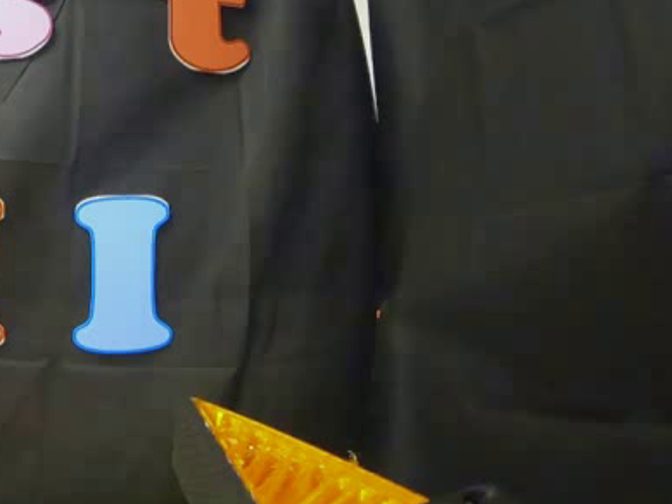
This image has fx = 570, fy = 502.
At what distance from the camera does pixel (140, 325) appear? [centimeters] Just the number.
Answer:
83.5
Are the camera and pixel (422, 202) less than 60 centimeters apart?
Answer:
no
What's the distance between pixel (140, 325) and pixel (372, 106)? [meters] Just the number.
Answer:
0.662
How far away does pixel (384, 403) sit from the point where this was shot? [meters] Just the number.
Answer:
1.010
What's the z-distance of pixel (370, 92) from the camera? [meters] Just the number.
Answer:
1.137
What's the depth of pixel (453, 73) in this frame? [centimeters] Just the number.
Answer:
98.0
